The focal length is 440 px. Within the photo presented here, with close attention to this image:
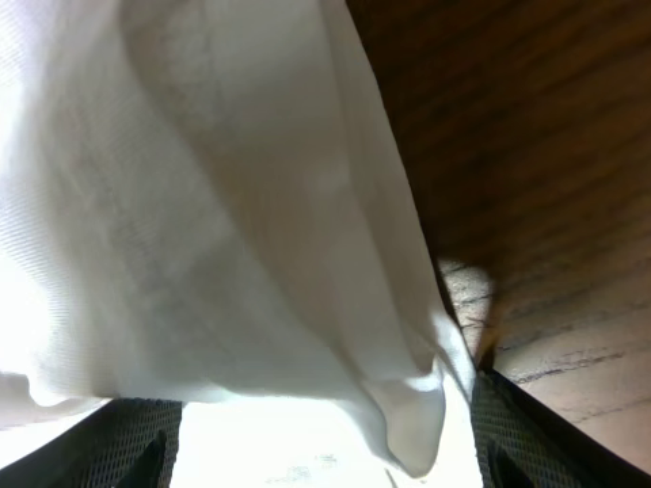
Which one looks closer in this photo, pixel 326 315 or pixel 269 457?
pixel 326 315

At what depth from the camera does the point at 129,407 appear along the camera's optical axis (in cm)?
7.4

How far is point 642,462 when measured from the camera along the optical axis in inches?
3.80

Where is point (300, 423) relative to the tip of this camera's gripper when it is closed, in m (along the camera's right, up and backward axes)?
(-0.006, -0.010, -0.015)

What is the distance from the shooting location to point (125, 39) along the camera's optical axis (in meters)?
0.064

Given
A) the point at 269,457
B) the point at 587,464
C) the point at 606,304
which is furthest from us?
the point at 269,457

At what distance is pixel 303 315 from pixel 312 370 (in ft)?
0.042

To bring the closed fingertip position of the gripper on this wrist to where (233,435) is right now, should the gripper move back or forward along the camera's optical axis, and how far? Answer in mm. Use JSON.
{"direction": "forward", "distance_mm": 22}

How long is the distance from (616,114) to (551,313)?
0.121ft

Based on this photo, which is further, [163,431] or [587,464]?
[163,431]

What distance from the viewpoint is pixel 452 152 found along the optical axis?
7.1 centimetres

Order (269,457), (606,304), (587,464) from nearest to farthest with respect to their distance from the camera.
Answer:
(587,464) < (606,304) < (269,457)

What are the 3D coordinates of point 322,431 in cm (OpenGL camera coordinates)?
(-0.1, -4.7, -11.0)

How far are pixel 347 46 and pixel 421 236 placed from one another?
0.112 ft

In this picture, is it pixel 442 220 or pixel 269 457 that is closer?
pixel 442 220

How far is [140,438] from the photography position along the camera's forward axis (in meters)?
0.075

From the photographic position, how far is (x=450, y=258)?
0.081 metres

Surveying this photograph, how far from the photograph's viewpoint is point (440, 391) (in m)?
0.095

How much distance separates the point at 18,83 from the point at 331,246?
0.196ft

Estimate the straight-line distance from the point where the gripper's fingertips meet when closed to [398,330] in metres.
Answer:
0.024

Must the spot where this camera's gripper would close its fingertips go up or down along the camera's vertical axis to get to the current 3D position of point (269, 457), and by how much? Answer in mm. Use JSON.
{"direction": "down", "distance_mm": 24}

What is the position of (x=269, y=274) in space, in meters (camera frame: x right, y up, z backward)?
(-0.010, -0.005, -0.078)

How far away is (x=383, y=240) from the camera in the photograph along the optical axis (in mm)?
79

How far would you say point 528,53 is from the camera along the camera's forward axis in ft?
0.205

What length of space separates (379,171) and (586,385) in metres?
0.062

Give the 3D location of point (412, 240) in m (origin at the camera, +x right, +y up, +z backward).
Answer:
(0.016, 0.001, -0.079)
